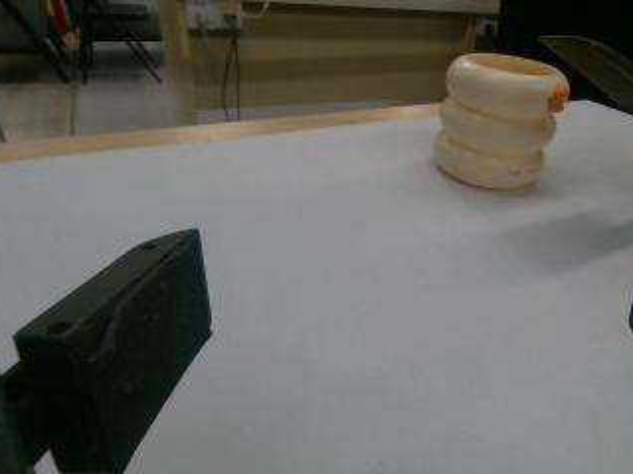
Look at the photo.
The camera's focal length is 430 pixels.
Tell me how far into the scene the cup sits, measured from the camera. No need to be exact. I'd estimate 13 inches.
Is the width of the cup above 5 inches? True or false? False.
